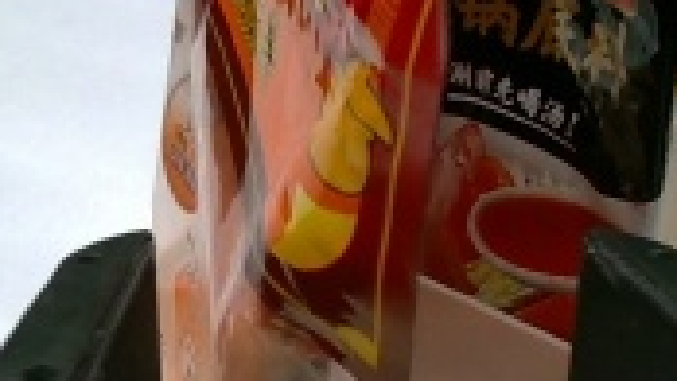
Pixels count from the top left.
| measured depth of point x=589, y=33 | 18.6 centimetres |
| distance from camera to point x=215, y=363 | 10.0 centimetres |
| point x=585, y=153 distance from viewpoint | 19.7 centimetres |
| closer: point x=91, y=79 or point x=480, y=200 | point x=480, y=200 |
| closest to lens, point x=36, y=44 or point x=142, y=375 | point x=142, y=375 |
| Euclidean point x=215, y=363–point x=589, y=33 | 12.3 centimetres |
